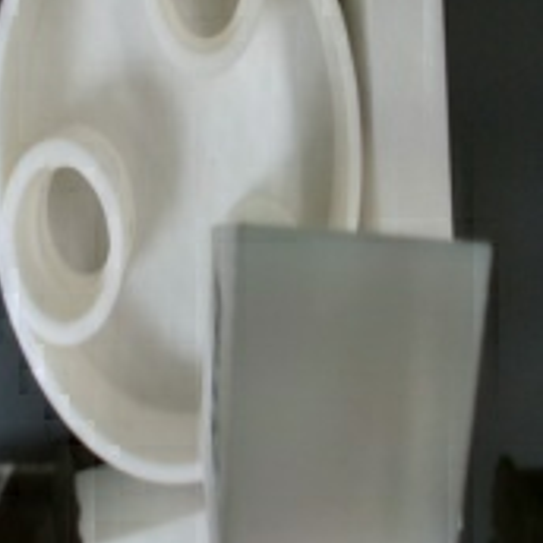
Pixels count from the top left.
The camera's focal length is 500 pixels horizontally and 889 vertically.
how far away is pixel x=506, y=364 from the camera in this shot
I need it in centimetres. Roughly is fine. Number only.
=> 18
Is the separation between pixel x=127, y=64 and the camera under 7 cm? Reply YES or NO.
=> NO.
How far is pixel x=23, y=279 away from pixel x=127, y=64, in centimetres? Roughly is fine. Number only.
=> 5
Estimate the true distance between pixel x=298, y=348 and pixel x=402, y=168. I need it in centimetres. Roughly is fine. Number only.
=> 7
